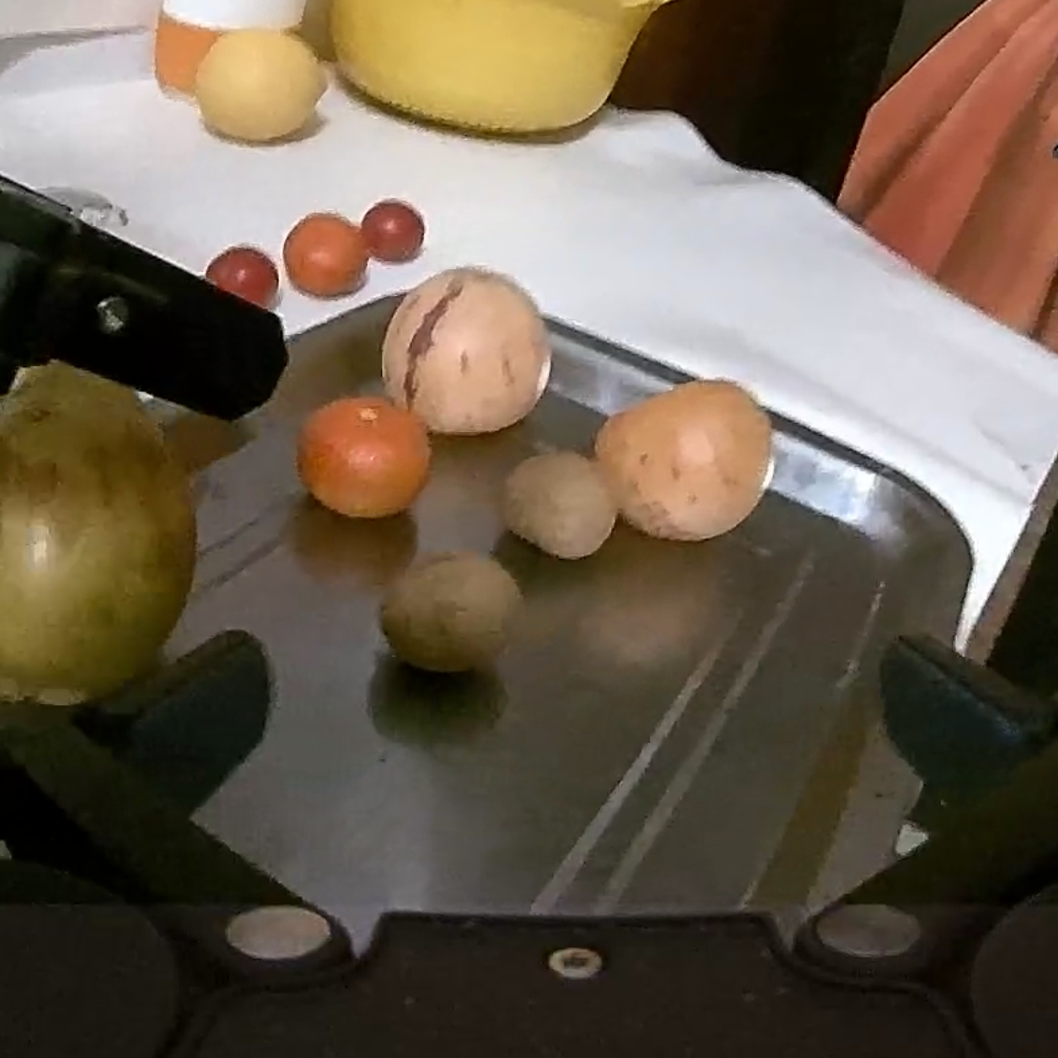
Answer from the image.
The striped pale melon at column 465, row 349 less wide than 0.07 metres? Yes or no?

yes

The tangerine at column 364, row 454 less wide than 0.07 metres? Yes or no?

yes

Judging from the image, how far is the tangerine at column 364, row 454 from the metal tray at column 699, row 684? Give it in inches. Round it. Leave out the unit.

4

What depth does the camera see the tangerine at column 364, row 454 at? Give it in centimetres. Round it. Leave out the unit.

24

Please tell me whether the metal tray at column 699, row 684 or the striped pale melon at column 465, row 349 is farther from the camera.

striped pale melon

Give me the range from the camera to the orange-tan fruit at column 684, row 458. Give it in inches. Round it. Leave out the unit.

10

